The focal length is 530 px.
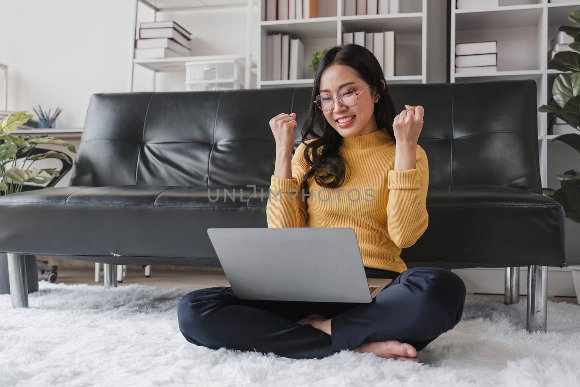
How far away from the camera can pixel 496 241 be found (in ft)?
4.67

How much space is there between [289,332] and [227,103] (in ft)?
4.18

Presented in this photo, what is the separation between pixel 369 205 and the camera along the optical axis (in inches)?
51.0

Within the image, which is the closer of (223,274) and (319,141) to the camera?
(319,141)

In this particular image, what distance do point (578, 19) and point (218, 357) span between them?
6.69 feet

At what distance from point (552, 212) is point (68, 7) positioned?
125 inches

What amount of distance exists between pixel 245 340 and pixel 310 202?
393mm

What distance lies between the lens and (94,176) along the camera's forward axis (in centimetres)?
222

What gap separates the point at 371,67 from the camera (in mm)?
1362

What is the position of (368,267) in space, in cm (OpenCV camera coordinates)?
(19, 18, 127)

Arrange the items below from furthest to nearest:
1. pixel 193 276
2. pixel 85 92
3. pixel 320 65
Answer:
pixel 85 92 > pixel 193 276 > pixel 320 65

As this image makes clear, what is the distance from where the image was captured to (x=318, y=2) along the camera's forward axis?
3086 mm

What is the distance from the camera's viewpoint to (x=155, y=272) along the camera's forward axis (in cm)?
298

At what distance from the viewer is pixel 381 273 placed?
1266mm

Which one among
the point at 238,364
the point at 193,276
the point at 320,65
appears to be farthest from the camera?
the point at 193,276

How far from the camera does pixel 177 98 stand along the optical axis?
2279mm

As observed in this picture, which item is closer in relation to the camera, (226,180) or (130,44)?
(226,180)

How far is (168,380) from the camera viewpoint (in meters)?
1.02

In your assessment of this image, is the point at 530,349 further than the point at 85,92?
No

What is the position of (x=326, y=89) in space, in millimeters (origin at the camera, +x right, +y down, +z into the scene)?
(93, -266, 1360)

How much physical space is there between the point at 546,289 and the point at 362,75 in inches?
30.0

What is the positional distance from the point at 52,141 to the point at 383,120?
1727 millimetres

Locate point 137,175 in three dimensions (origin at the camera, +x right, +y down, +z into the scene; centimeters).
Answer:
(-63, -7, 220)
